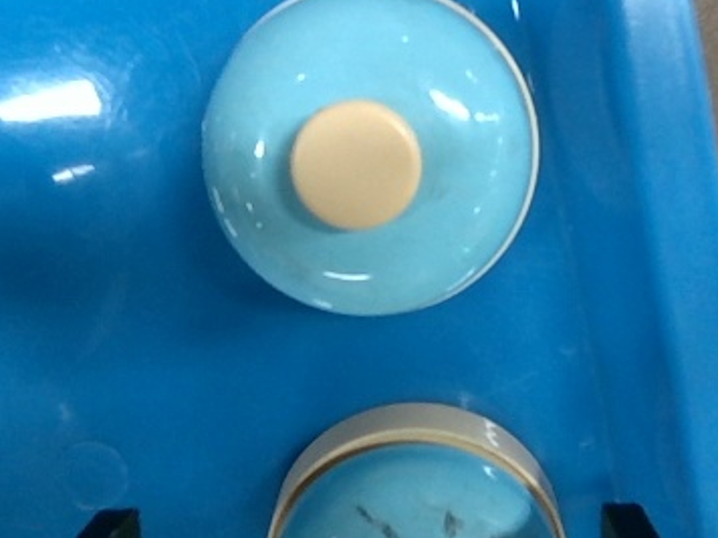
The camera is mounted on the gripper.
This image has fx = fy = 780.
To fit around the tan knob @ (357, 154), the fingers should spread 20mm.
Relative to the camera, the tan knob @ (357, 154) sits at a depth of 118mm.
